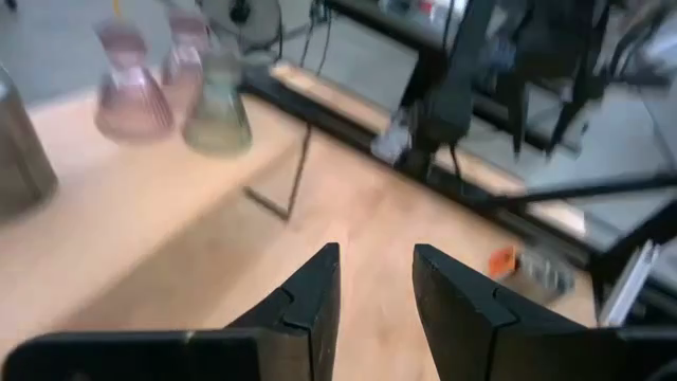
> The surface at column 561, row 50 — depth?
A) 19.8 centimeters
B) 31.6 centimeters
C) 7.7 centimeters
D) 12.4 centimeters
B)
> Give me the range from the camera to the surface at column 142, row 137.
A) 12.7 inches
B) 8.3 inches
A)
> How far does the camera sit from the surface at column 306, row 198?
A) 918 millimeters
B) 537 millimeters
B)
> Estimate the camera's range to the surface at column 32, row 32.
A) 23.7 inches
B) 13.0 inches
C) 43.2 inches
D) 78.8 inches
D)
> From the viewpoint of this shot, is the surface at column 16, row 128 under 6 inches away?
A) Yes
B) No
B)
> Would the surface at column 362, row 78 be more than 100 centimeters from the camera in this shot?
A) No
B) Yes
B)
